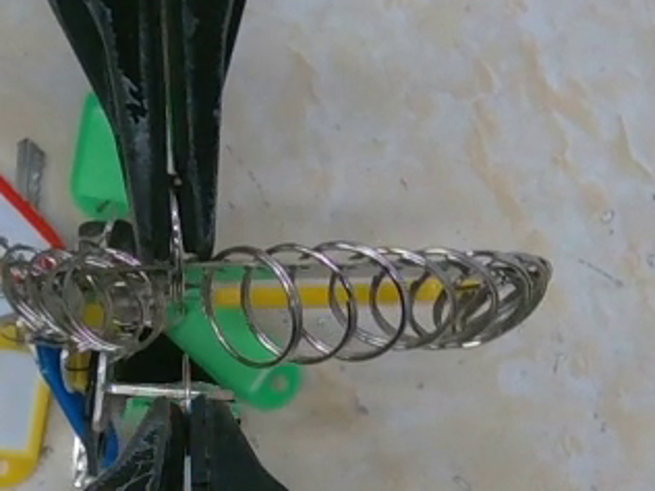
Comparing the spot at [7, 73] with the spot at [554, 218], the nearer to the camera is the spot at [7, 73].
Comparing how far the spot at [544, 36] and the spot at [382, 235] are from the camera, the farther is the spot at [544, 36].
The spot at [218, 36] and the spot at [554, 218] sit about 8 in from each other.
The 3D distance between the spot at [7, 73] and the spot at [324, 125] comes to 4 in.
The depth of the spot at [218, 36] is 5 in.
From the viewpoint of this photo, the spot at [633, 301] is 12 in away.
